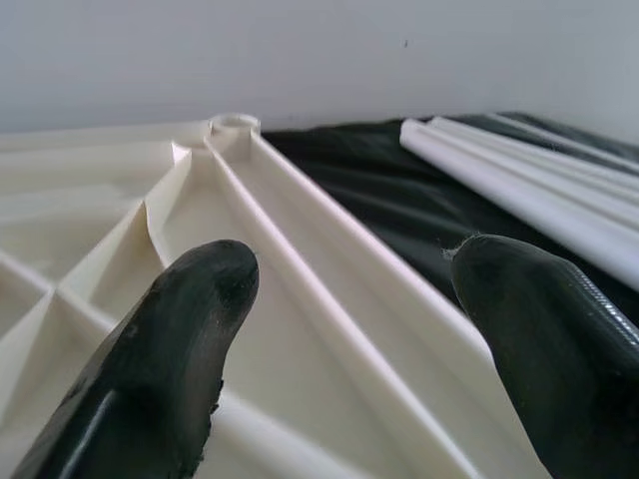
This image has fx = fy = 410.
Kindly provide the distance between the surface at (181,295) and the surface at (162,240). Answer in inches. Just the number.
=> 8.5
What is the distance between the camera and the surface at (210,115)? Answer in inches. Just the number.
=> 20.3
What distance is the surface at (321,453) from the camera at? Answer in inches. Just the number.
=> 6.4
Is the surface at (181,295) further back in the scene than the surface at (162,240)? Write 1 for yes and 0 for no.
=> 0
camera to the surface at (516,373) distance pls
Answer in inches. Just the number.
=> 2.9
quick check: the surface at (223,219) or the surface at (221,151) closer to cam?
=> surface at (223,219)
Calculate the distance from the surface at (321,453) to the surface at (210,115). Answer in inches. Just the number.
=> 17.8
